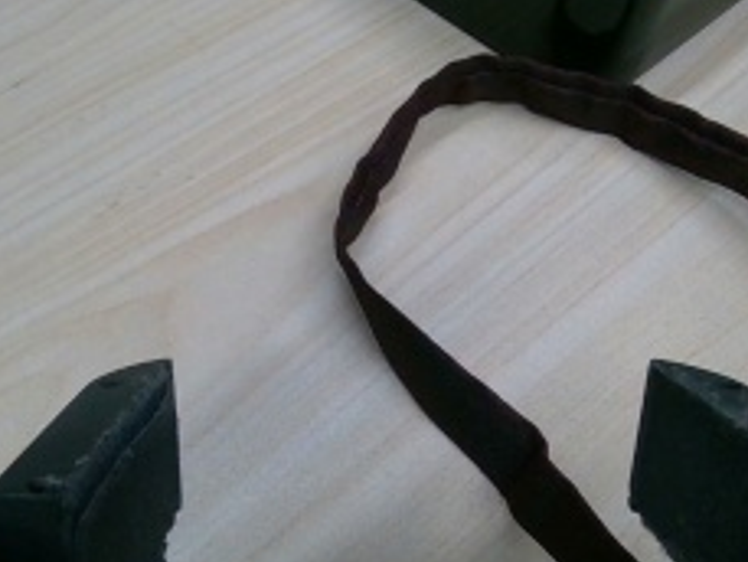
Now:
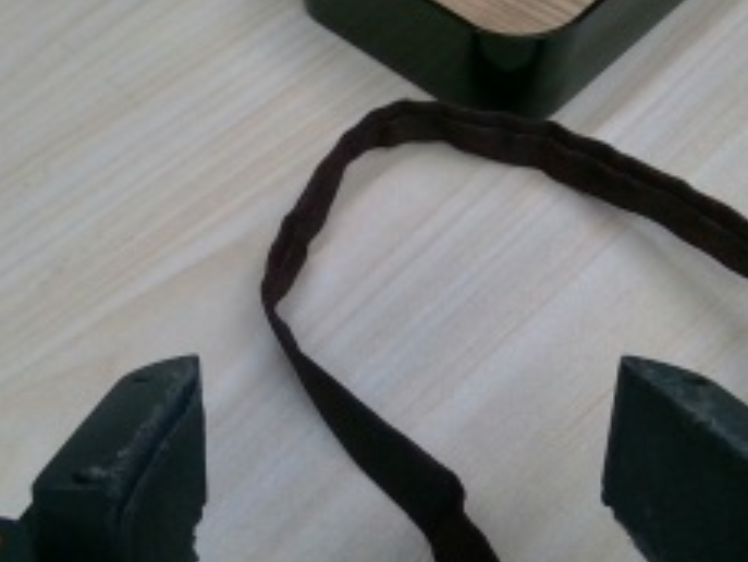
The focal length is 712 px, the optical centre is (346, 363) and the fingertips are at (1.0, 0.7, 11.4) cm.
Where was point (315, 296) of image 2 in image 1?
[384, 245]
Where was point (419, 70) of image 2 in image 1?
[497, 29]
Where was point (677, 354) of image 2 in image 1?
out of view
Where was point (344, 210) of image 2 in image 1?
[414, 163]
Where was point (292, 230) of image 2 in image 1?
[366, 174]
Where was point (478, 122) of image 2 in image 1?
[558, 82]
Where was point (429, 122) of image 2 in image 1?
[506, 81]
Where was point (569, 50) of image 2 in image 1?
[656, 18]
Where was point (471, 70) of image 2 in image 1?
[552, 32]
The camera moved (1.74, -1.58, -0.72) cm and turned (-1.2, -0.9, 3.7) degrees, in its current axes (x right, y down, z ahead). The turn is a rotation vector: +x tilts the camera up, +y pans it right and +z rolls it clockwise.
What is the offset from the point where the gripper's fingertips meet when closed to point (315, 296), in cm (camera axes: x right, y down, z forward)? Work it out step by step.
Same point in image 1: (384, 245)
Lens distortion: small
Without the rotation = (384, 245) rotated by (1.2, 0.9, -3.7) degrees = (387, 227)
Parallax in x = 387 - 315 = 72 px
Pixels from centre = 387 - 346 = 41 px
Depth = (focal length * move right - pixels from centre * move ahead) / parallax = (712 * 1.74 - 41 * (-0.72)) / 72 = (1238.88 - (-29.52)) / 72 = 1268.4 / 72 = 17.6 cm
Right of the camera = (x - centre x) * depth / focal length = (315 - 346) * 17.6 / 712 = -0.8 cm
Down from the camera = (y - centre y) * depth / focal length = (296 - 363) * 17.6 / 712 = -1.7 cm
From the fingertips = (right, down, depth) - fingertips = (-0.8, -1.7, 17.6) - (1.0, 0.7, 11.4) = (-1.8, -2.4, 6.2) cm
If I closed now, would that point be between the fingertips? no
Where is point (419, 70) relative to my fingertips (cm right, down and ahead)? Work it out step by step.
Same point in image 1: (497, 29)
Lens distortion: small
Without the rotation = (497, 29) rotated by (1.2, 0.9, -3.7) degrees = (488, 0)
Parallax in y = 0 - 70 = -70 px
Pixels from centre = 0 - 363 = -363 px
Depth = (focal length * move down - pixels from centre * move ahead) / parallax = (712 * (-1.58) - (-363) * (-0.72)) / (-70) = (-1124.96 - 261.36) / (-70) = -1386.32 / (-70) = 19.8 cm
Right of the camera = (x - centre x) * depth / focal length = (419 - 346) * 19.8 / 712 = 2.0 cm
Down from the camera = (y - centre y) * depth / focal length = (70 - 363) * 19.8 / 712 = -8.1 cm
From the fingertips = (right, down, depth) - fingertips = (2.0, -8.1, 19.8) - (1.0, 0.7, 11.4) = (1.0, -8.8, 8.4) cm
If I closed now, would that point be between the fingertips? no
